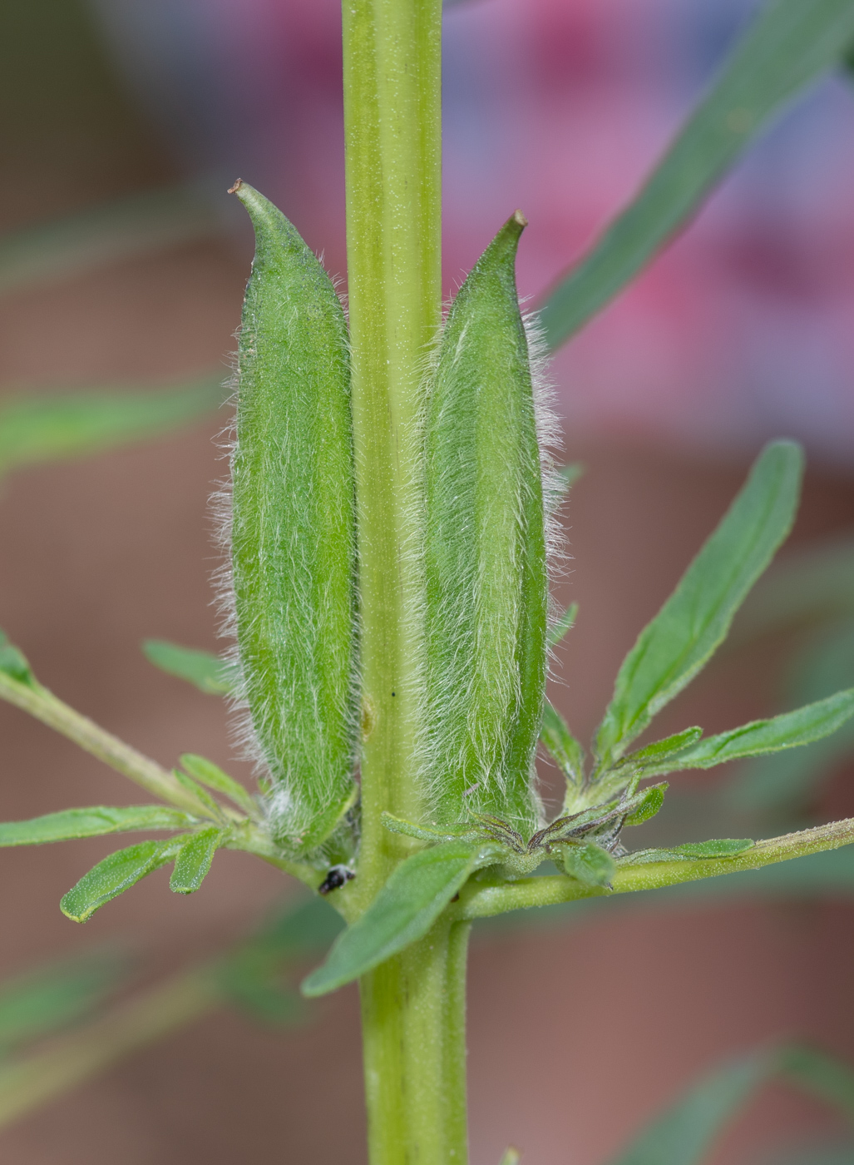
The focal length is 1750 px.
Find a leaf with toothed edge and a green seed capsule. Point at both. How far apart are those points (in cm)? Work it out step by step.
Leaf with toothed edge: at (401, 911), depth ≈ 6.4 cm
Green seed capsule: at (297, 532), depth ≈ 7.0 cm
Gap in the image plane ≈ 1.5 cm
Depth gap = 7.0 − 6.4 = 0.6 cm
Total distance = √(gap in the image plane² + depth gap²) = √(1.5² + 0.6²) = 1.6 cm
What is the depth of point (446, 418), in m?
0.07
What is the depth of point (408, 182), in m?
0.07
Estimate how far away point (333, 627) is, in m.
0.07
